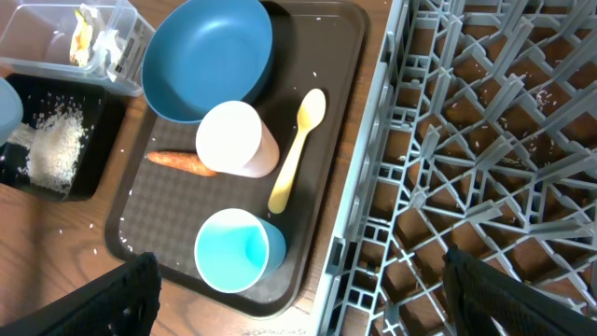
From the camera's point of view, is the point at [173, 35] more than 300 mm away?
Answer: yes
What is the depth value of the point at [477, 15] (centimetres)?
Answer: Estimated at 33.5 cm.
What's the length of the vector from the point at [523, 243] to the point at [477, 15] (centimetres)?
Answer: That's roughly 24.7 cm.
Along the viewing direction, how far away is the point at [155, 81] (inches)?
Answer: Estimated at 17.2 in.
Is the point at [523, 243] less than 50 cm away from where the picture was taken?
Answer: yes
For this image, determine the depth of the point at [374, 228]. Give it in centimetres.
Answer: 31.8 cm or so.
